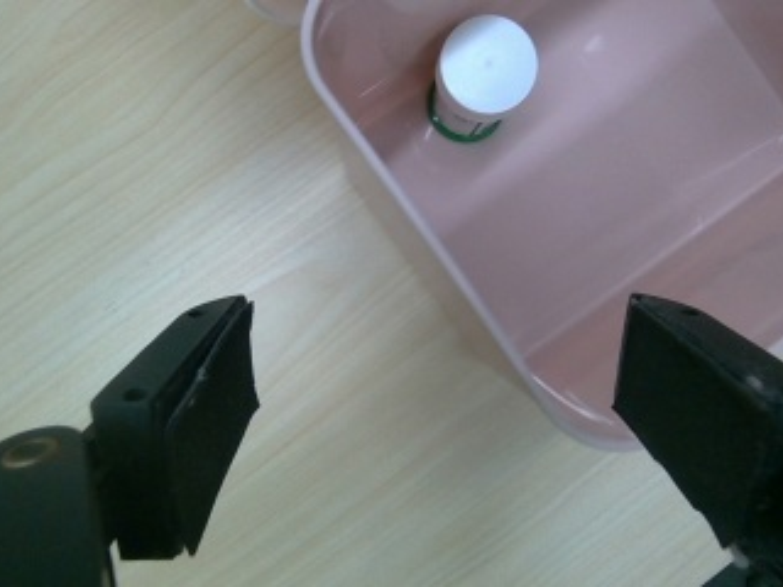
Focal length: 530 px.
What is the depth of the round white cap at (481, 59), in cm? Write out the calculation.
True span ≈ 3.9 cm
Endpoints: (453, 31), (520, 98)
Span in the image = sqrt((520 - 453)^2 + (98 - 31)^2) = 95 px
Distance = focal length * true span / span in the image = 530 * 3.9 / 95 = 21.8 cm
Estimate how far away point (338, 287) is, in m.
0.271
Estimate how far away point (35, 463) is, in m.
0.061
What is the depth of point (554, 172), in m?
0.272
